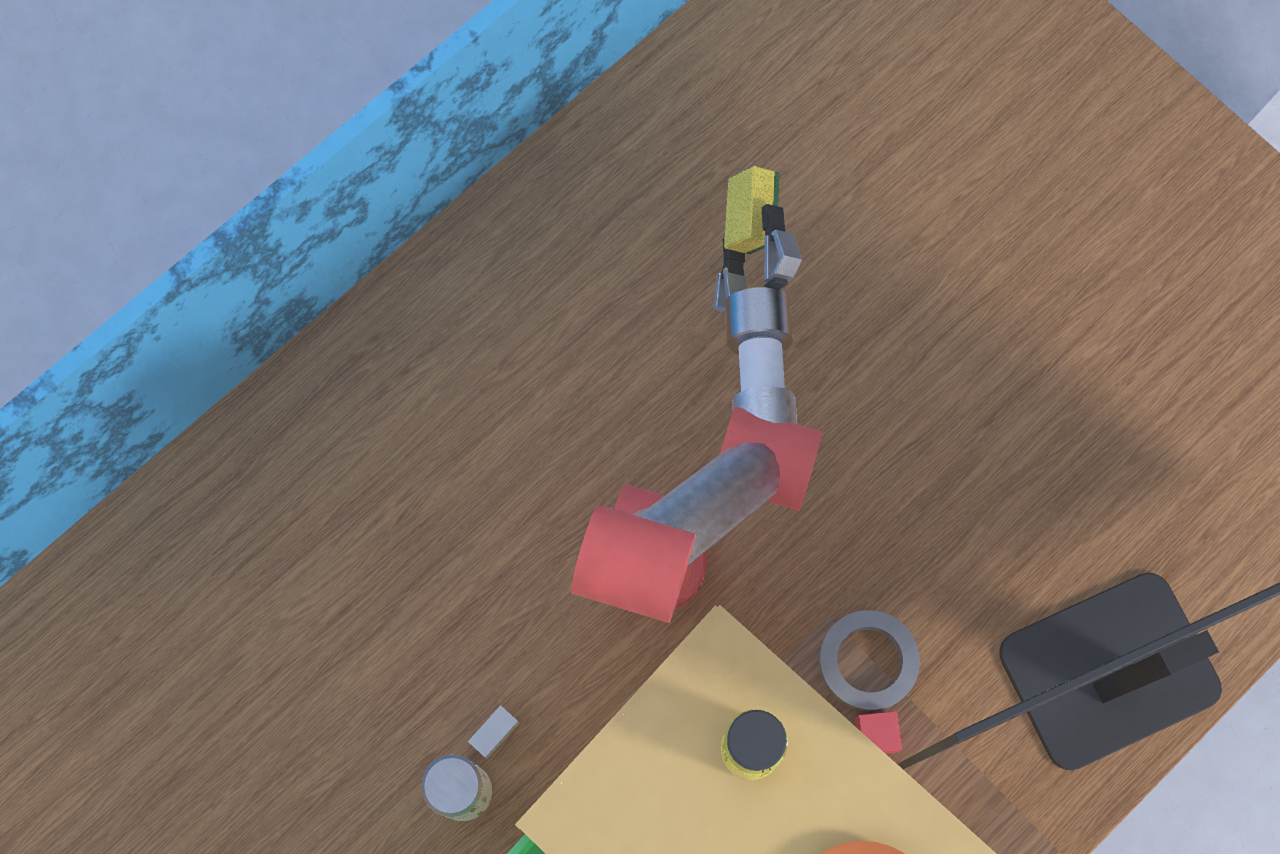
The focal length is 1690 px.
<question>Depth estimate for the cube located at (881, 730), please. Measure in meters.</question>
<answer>1.91 meters</answer>
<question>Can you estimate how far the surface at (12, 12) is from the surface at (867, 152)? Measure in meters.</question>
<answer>1.66 meters</answer>
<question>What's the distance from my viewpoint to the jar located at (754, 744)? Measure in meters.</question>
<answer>1.60 meters</answer>
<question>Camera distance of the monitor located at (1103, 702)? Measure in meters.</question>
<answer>1.95 meters</answer>
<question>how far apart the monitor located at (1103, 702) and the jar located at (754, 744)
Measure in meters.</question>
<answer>0.55 meters</answer>
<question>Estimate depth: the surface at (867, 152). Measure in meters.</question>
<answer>2.15 meters</answer>
